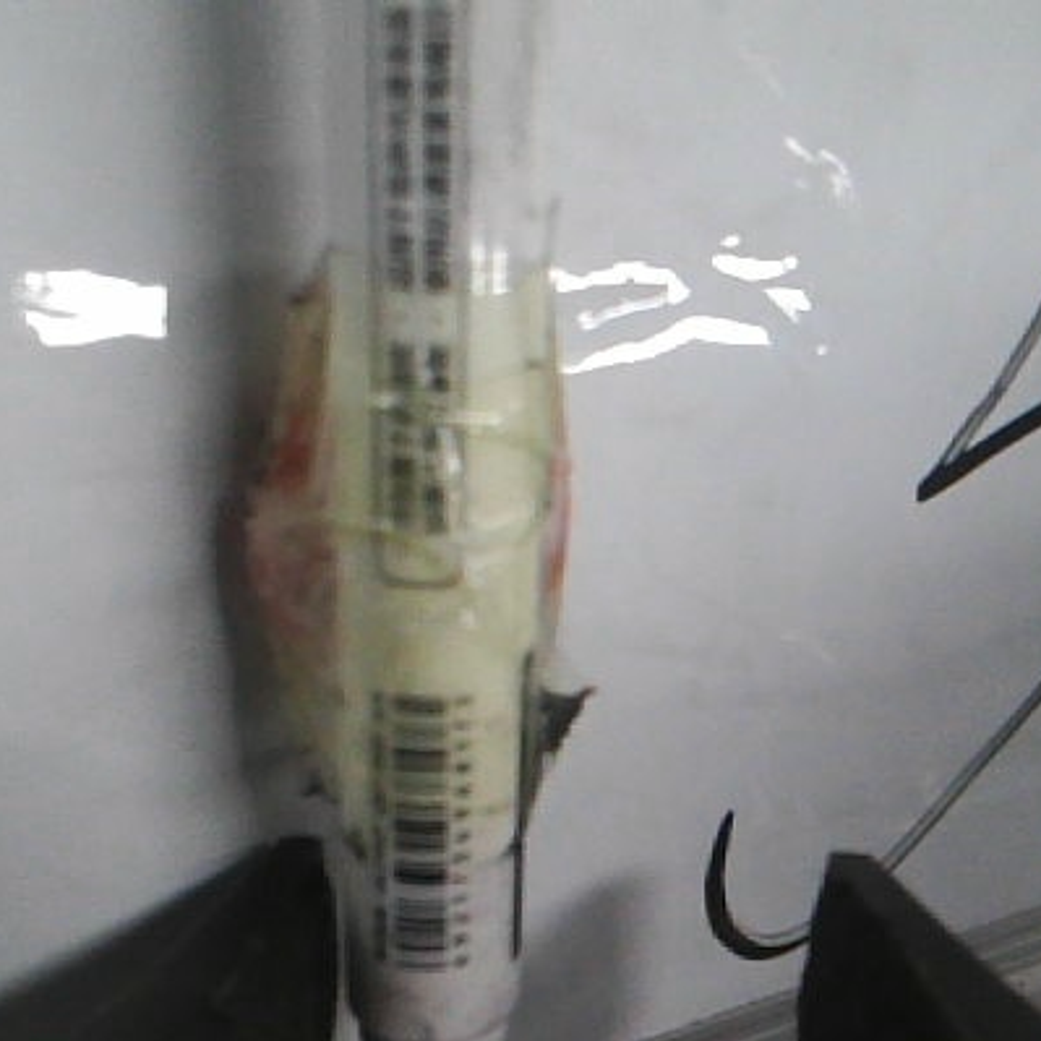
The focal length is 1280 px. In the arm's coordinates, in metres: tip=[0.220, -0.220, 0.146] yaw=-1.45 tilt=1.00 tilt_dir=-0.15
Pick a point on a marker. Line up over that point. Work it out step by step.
Marker: at (437, 653)
Where the gripper would land: (568, 940)
Gap right in the image ≈ -0.023 m
Gap up in the image ≈ 0.011 m
Image right, in the arm's axes = (cos(yaw), sin(yaw)) = (cos(-1.45), sin(-1.45)) = (0.121, -0.993)
Image up, in the arm's axes = (-sin(yaw), cos(yaw)) = (0.993, 0.121)
Move = gap right · image right + gap up · image up = -0.023 · (0.121, -0.993) + 0.011 · (0.993, 0.121) = (0.008, 0.024) m
New position = tip + move = (0.220, -0.220) + (0.008, 0.024) = (0.228, -0.196) m
Distance to move = √(0.008² + 0.024²) = 0.025 m
Already lined up (within 0.02 m)? 0.025 ≥ 0.02, so no
